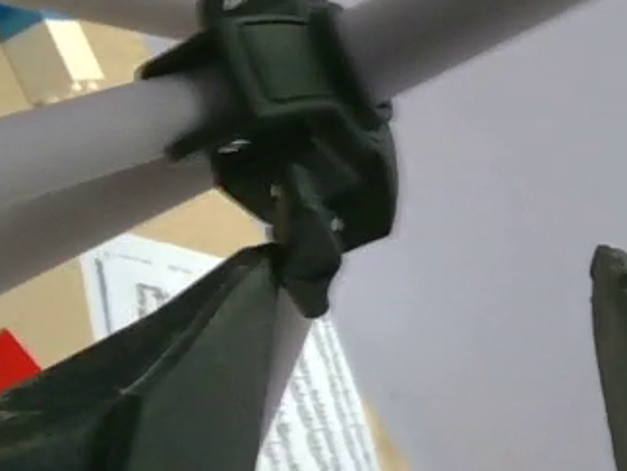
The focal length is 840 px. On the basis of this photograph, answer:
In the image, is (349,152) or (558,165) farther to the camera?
(558,165)

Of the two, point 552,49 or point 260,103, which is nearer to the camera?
point 260,103

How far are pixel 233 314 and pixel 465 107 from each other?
0.57m

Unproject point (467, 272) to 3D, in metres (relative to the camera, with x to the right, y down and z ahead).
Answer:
(0.132, 0.031, 0.709)

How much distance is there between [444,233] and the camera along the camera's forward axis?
0.70 meters

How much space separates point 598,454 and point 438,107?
357 millimetres

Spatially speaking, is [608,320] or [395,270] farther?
[395,270]

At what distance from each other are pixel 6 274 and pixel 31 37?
35.1cm

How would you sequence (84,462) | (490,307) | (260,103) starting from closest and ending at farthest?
1. (84,462)
2. (260,103)
3. (490,307)

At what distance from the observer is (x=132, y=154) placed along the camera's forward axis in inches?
5.76

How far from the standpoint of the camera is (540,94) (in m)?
0.64

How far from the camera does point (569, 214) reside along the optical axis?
67.0 centimetres

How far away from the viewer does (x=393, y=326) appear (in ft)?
2.44

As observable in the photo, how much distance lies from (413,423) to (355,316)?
0.12m

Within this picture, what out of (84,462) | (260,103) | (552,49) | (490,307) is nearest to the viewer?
(84,462)

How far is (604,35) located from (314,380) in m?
0.35

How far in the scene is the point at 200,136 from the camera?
15.0 centimetres

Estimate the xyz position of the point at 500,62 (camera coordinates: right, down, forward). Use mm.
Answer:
(145, -134, 634)

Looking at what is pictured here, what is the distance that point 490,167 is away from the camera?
0.67 meters

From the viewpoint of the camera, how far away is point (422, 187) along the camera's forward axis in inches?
27.03

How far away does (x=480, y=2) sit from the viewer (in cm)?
14.4

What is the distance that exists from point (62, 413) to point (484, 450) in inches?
29.21

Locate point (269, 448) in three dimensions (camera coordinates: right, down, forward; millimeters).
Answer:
(-26, 140, 582)
